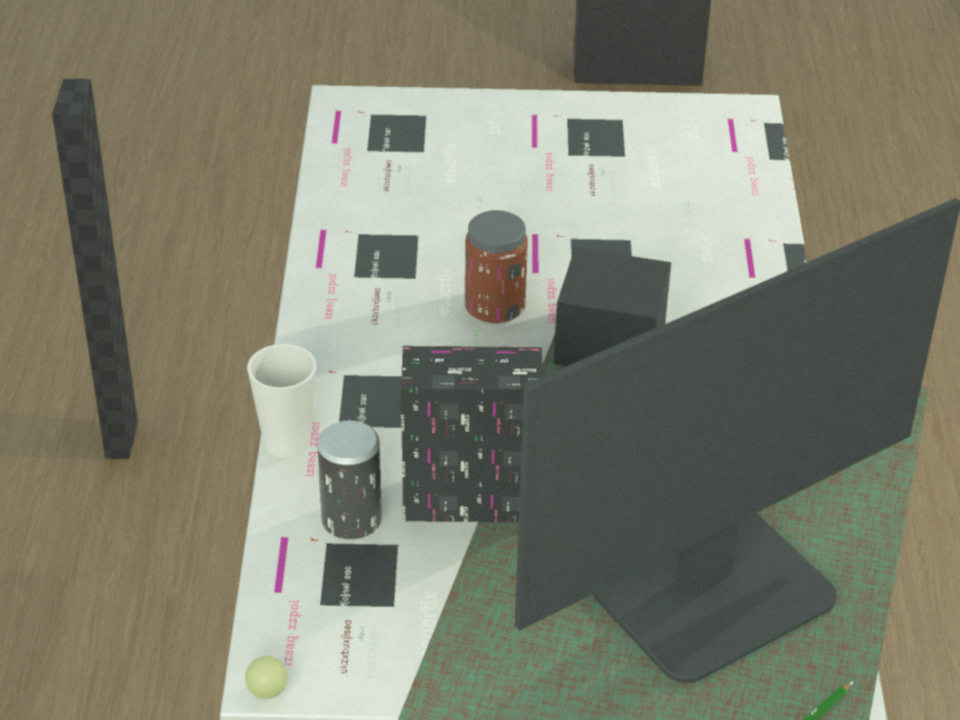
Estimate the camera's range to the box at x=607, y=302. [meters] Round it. 2.3
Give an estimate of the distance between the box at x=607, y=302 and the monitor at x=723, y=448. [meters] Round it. 0.4
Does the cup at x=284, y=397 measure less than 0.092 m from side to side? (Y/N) Y
